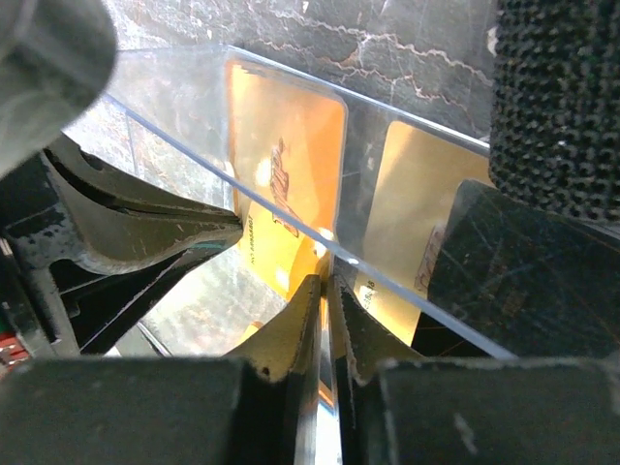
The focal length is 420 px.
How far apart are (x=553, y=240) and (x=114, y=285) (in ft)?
0.43

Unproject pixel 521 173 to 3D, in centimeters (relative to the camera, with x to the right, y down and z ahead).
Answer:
(3.5, -1.0, 6.8)

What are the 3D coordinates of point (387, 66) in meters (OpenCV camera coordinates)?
(0.022, -0.047, 0.117)

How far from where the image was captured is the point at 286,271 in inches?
6.70

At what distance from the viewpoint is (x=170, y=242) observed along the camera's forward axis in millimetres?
129

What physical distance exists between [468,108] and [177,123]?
0.466 ft

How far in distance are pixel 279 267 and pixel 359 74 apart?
0.08 metres

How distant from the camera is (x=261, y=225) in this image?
0.17 metres

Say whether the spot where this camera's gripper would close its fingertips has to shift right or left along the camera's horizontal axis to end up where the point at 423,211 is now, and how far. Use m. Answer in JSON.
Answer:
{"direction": "right", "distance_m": 0.028}

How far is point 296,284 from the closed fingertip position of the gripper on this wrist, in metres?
0.02

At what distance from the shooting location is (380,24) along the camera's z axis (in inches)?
4.47

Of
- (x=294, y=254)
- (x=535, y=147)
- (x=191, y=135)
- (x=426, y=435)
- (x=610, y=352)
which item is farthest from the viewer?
(x=191, y=135)

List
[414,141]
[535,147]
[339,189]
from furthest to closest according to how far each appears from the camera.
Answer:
[339,189] > [414,141] > [535,147]

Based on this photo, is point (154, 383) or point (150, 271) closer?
point (154, 383)

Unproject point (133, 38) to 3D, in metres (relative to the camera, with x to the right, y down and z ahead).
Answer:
(-0.089, -0.098, 0.214)

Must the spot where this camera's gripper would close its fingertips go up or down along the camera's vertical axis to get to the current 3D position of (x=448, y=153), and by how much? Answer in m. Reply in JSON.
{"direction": "up", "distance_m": 0.039}

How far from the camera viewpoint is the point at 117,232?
4.16 inches

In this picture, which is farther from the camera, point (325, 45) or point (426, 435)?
point (325, 45)

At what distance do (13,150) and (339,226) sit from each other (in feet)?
0.37

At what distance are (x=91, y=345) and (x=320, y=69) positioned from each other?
11.9 cm

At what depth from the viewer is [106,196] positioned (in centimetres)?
11.4

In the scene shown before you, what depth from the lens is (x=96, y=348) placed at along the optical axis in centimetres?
14.6

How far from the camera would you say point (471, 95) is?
0.338 feet

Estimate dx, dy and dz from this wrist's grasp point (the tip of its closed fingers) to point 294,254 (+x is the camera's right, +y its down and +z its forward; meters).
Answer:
(-0.011, -0.009, 0.013)

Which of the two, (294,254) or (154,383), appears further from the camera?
(294,254)

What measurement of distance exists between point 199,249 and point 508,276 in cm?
10.8

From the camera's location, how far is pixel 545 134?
0.204ft
